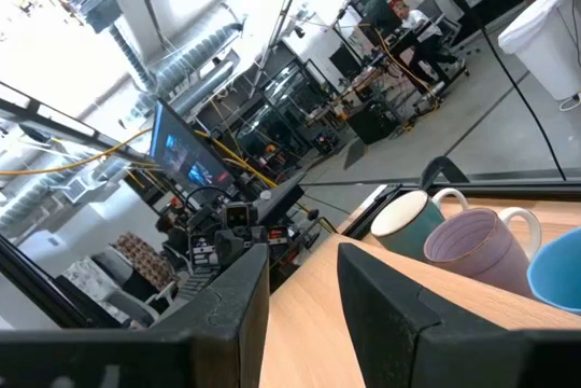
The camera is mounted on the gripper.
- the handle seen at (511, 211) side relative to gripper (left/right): Right.
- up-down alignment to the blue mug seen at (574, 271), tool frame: Down by 4.1 inches.
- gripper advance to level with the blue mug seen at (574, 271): 5.9 inches.
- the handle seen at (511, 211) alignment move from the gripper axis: Right by 9.7 inches / down by 3.7 inches.
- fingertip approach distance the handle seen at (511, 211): 10.0 inches.
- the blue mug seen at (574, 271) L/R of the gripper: Right.
